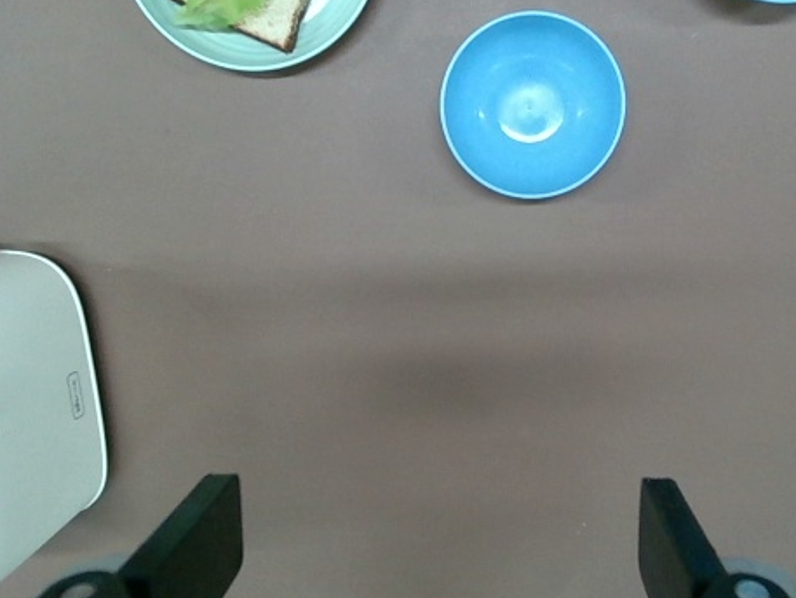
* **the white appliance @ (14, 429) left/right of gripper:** left
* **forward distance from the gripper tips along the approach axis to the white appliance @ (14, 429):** 0.291 m
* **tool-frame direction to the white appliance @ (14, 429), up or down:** down
